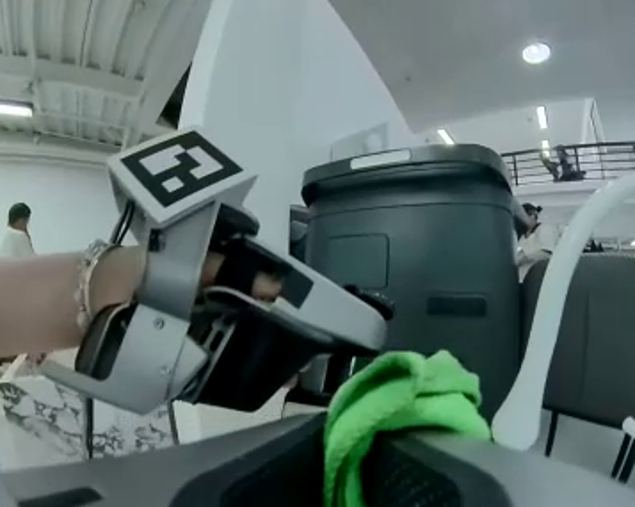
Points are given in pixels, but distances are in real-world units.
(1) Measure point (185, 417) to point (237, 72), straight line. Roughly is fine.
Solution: Just about 0.79 m.
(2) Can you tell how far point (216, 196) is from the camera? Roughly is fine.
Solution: Roughly 0.14 m from the viewpoint.
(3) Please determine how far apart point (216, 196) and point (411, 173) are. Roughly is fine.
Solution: I get 0.47 m.
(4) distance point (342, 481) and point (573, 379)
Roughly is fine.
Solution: roughly 0.72 m
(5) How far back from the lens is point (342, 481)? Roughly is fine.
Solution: 0.08 m or so.
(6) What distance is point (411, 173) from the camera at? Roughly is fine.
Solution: Looks like 0.52 m.
